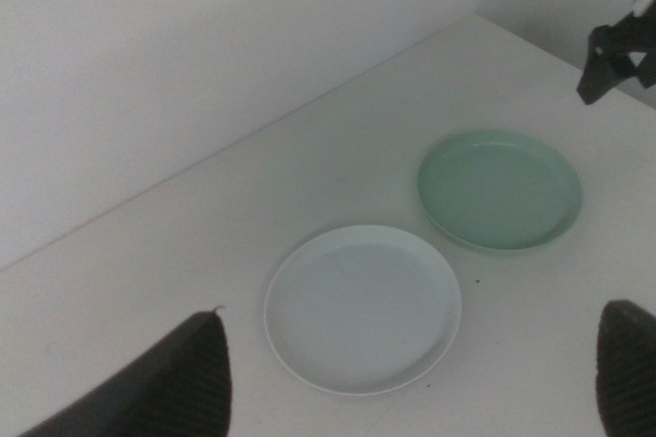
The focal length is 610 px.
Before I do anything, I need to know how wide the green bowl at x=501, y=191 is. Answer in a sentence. The true width of the green bowl at x=501, y=191 is 187 mm.
